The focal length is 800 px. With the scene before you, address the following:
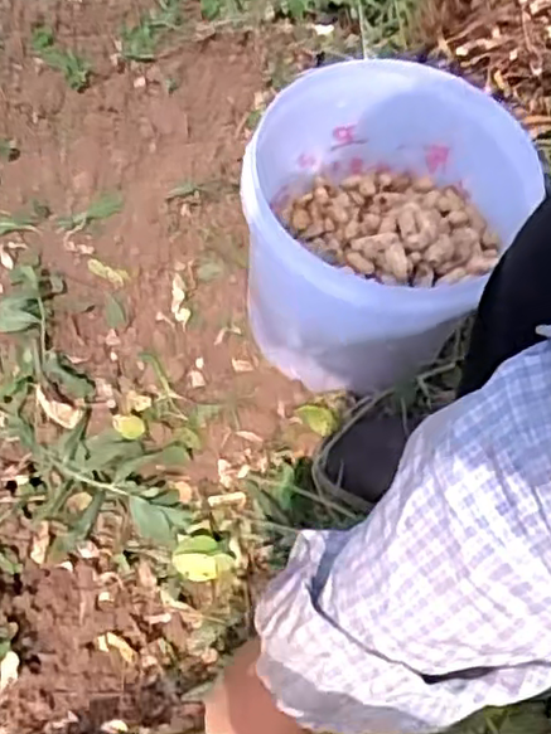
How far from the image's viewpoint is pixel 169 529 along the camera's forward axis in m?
0.704

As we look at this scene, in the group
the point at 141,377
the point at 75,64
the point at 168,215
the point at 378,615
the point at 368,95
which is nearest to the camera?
the point at 378,615

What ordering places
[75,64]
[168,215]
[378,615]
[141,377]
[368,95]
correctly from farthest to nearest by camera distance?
[75,64], [168,215], [141,377], [368,95], [378,615]

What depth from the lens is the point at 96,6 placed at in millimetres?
1086

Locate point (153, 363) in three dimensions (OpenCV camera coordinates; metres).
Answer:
(-0.128, -0.004, 0.830)

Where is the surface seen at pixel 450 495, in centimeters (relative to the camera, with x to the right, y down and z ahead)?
(7.1, 5.2, 33.1)

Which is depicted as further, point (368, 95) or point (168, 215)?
point (168, 215)

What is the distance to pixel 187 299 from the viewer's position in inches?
33.79

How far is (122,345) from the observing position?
841mm

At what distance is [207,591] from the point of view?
68.3 centimetres

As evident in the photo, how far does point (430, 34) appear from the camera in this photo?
0.923 metres

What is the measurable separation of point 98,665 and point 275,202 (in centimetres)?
47.4

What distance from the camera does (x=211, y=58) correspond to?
1.059m

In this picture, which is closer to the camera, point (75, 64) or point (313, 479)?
point (313, 479)

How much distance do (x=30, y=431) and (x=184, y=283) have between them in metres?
0.232

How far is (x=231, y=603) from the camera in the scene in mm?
680

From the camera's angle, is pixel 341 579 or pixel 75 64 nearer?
pixel 341 579

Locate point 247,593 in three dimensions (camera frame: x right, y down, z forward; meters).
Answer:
(-0.023, 0.187, 0.663)

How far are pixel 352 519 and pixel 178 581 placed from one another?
0.533 ft

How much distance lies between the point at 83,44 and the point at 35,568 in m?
0.700

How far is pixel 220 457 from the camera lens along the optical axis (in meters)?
0.770

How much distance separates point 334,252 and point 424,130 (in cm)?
15.0

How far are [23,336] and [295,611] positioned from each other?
486 mm
